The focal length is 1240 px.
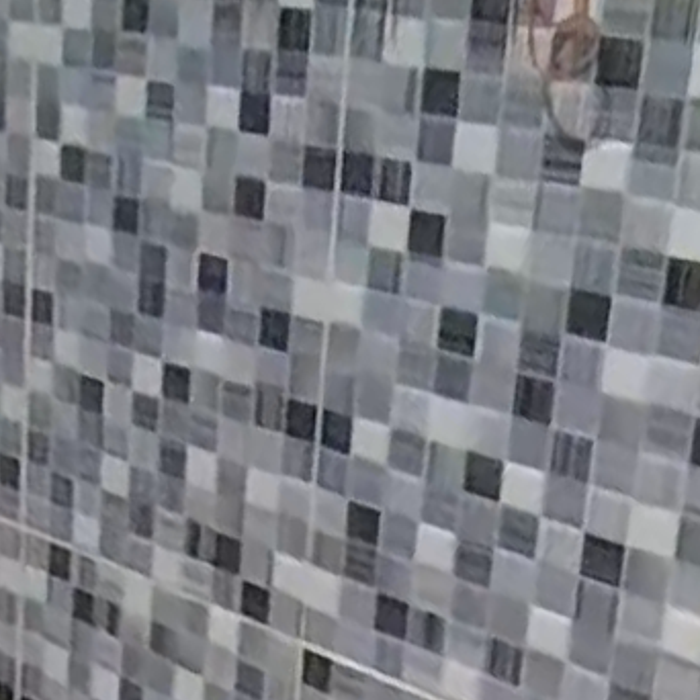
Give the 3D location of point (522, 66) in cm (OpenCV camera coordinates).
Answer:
(8.3, -13.6, 58.8)

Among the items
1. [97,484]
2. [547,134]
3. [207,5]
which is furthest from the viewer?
[97,484]

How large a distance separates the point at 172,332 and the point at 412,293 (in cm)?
17.3

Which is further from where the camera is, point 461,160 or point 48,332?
point 48,332

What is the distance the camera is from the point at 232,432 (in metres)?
0.746

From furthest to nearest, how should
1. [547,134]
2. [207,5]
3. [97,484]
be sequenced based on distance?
[97,484], [207,5], [547,134]

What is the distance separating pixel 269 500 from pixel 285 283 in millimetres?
133

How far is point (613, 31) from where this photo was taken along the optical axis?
563mm

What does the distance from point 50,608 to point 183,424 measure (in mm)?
192

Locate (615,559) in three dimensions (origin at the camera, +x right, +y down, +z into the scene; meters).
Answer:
(0.132, 0.105, 0.616)

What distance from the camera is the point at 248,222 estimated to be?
2.313ft

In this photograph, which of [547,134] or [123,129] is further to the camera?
[123,129]

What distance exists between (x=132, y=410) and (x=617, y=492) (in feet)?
1.071

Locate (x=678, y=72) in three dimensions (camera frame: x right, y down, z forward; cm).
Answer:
(14.8, -12.6, 54.9)

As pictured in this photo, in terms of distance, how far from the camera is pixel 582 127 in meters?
0.581

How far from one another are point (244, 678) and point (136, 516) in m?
0.122

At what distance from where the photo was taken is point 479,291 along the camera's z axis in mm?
631

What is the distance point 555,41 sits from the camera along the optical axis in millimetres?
576

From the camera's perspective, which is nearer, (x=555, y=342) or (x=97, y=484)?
(x=555, y=342)

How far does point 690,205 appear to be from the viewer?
0.556 metres

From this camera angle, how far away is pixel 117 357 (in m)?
0.787

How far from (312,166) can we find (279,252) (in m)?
0.052

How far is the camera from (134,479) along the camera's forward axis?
2.638 ft
